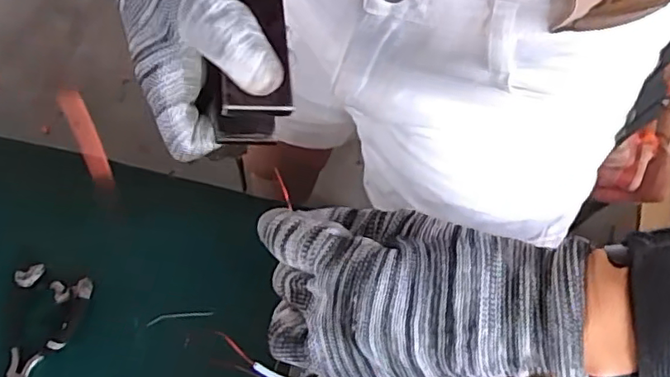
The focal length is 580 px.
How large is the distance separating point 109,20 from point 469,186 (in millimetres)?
1190

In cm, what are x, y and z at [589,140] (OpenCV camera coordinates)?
(18.3, -3.4, 43.2)

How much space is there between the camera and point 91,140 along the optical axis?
1.248 metres

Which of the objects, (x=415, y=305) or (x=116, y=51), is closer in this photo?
(x=415, y=305)

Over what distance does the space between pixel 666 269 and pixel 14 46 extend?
4.746 feet

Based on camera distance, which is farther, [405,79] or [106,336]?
[106,336]

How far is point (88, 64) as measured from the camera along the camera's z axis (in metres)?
1.343

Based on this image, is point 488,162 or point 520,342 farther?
point 488,162

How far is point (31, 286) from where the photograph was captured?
0.430m

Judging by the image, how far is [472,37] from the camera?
331 mm

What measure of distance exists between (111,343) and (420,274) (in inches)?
11.96

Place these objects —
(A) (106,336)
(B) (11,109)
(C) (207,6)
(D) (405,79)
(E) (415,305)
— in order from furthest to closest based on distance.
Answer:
(B) (11,109)
(A) (106,336)
(D) (405,79)
(C) (207,6)
(E) (415,305)

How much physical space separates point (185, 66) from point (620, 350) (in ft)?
0.728

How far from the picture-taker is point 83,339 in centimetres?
42.6

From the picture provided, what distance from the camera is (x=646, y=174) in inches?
28.18

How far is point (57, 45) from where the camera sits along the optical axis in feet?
4.372

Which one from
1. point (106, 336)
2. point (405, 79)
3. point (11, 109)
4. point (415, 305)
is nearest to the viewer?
point (415, 305)

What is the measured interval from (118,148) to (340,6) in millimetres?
1048

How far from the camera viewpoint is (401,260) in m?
0.225

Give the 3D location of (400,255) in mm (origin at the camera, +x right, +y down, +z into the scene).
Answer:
(25, 26, 227)

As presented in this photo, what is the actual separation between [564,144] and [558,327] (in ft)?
0.811

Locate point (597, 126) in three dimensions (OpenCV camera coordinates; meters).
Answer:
(0.184, -0.043, 0.421)

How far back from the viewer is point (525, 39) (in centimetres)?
32.5
